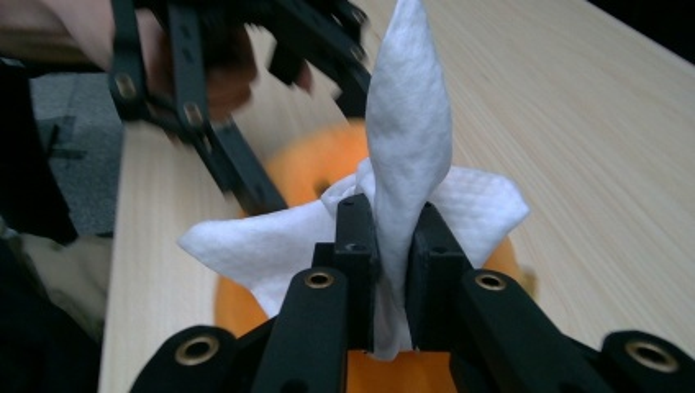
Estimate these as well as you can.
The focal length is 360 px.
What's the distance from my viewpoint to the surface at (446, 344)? 2.8 inches.
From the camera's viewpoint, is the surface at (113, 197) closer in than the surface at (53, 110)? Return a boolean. True
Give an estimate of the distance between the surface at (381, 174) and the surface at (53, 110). 67.6 inches.
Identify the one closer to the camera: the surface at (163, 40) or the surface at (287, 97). The surface at (163, 40).
